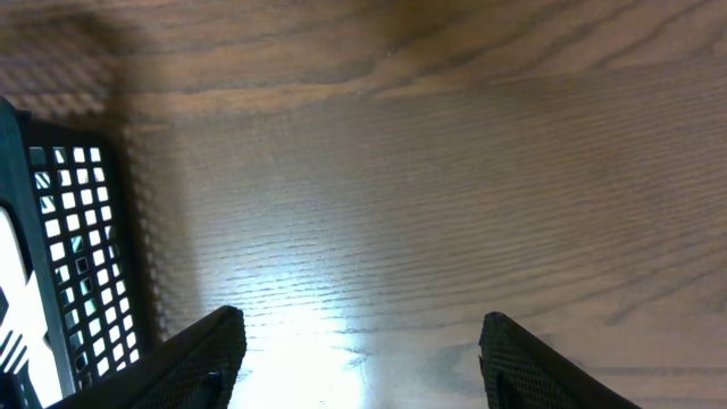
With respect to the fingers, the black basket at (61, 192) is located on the left.
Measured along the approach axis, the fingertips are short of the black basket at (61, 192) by 10.5cm.
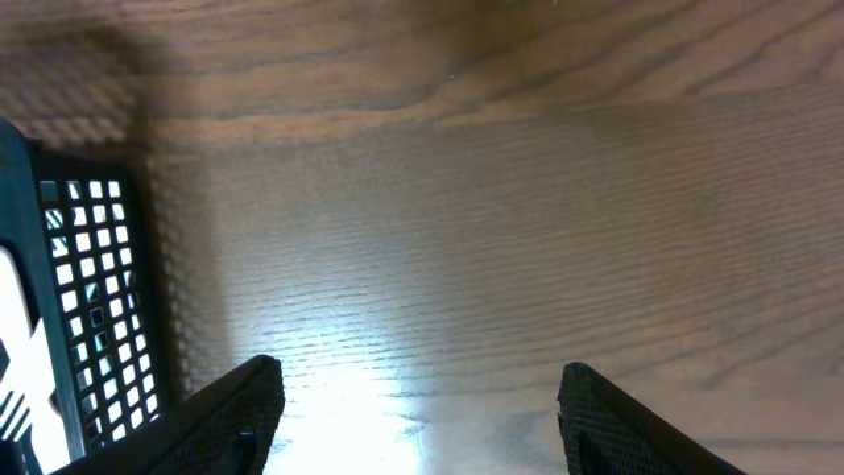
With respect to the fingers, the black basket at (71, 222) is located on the left.
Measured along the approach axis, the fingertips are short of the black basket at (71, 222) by 10.5cm.
